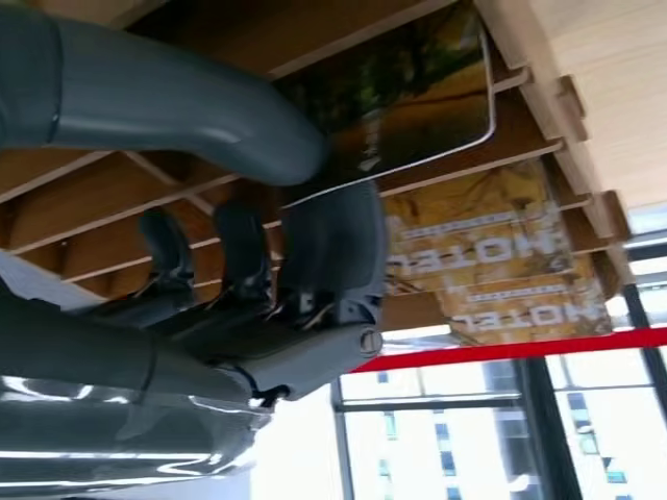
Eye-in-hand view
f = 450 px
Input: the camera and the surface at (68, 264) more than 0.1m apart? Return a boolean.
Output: true
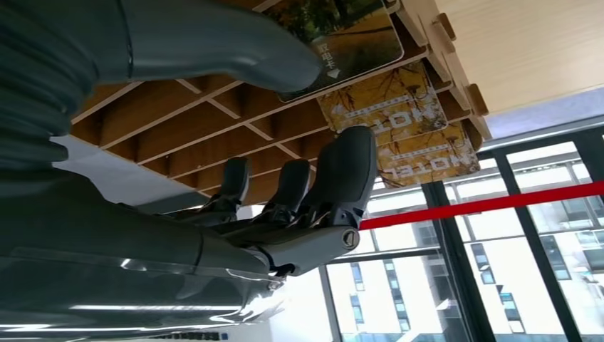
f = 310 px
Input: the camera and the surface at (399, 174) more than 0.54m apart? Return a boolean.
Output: false
